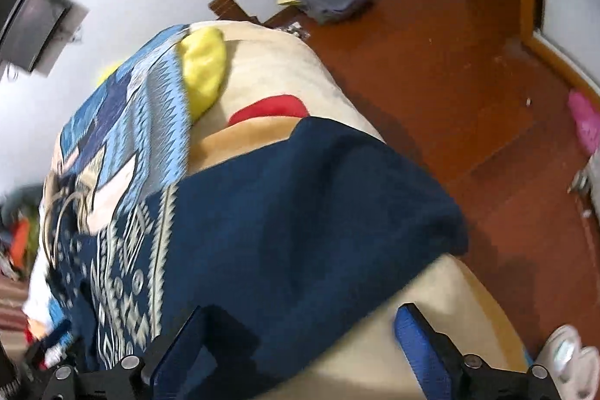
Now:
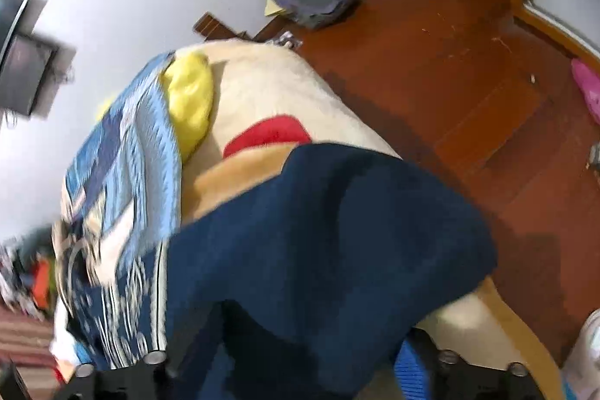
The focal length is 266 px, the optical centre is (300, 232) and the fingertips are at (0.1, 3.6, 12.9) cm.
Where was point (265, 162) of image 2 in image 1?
[273, 129]
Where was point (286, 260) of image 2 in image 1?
[283, 215]
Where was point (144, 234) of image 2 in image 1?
[146, 183]
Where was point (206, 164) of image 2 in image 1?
[213, 128]
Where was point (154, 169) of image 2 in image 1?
[161, 127]
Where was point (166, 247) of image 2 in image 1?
[173, 190]
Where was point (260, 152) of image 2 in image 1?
[269, 120]
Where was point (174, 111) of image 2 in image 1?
[188, 77]
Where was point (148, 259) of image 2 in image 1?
[152, 202]
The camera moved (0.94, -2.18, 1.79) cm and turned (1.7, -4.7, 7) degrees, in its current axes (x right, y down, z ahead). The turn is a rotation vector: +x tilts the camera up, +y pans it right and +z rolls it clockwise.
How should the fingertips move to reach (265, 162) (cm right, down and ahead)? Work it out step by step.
Same point in image 1: (273, 129)
Lens distortion: too large to triangulate
Depth by eye ≈ 17.5 cm
Right of the camera = (x − centre x) × depth ÷ focal length = (265 − 300) × 17.5 ÷ 266 = -2.3 cm
Down from the camera = (y − centre y) × depth ÷ focal length = (162 − 232) × 17.5 ÷ 266 = -4.6 cm
Offset = (right, down, depth) − fingertips = (-2.3, -4.6, 17.5) − (0.1, 3.6, 12.9) = (-2.4, -8.2, 4.6) cm
Between the fingers? no
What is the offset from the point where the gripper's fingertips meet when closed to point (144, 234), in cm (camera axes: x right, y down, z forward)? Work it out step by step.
Same point in image 1: (146, 183)
Lens distortion: noticeable, but triangulation still works here
Corrected for the turn = (146, 183) rotated by (-1.7, 4.7, -7) degrees = (170, 210)
Shift in x = 170 − 144 = 26 px
Pixels from centre = 170 − 300 = -130 px
Depth = (focal length × move right − pixels from centre × move ahead) ÷ shift = (266 × 0.94 − (-130) × 1.79) ÷ 26 = (250.04 − (-232.7)) ÷ 26 = 482.74 ÷ 26 = 18.6 cm
Right of the camera ≈ -12.5 cm
Down from the camera ≈ 0.2 cm
Offset = (right, down, depth) − fingertips = (-12.5, 0.2, 18.6) − (0.1, 3.6, 12.9) = (-12.6, -3.4, 5.7) cm
Between the fingers? no
